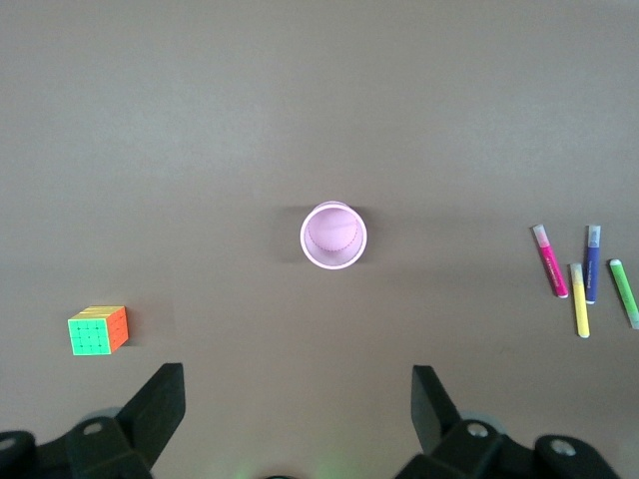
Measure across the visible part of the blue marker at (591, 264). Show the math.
Physical size: about 12.9 cm
Endpoints: (590, 303), (594, 226)
Apparent size = sqrt((594 - 590)^2 + (303 - 226)^2) = 77 px
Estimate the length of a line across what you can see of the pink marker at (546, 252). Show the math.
Physical size: about 13.2 cm
Endpoints: (537, 225), (563, 298)
Apparent size = sqrt((563 - 537)^2 + (298 - 225)^2) = 77 px
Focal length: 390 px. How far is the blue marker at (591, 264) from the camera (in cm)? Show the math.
Depth = focal length * physical size / apparent size = 390 * 12.9 / 77 = 65.3 cm
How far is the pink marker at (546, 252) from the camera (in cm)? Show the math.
Depth = focal length * physical size / apparent size = 390 * 13.2 / 77 = 66.9 cm
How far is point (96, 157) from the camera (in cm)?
60.4
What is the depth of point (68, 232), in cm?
62.6
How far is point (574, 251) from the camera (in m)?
0.630
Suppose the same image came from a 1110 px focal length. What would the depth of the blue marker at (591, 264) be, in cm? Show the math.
Depth = focal length * physical size / apparent size = 1110 * 12.9 / 77 = 186.0 cm
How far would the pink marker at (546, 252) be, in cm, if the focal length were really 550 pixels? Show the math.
Depth = focal length * physical size / apparent size = 550 * 13.2 / 77 = 94.3 cm
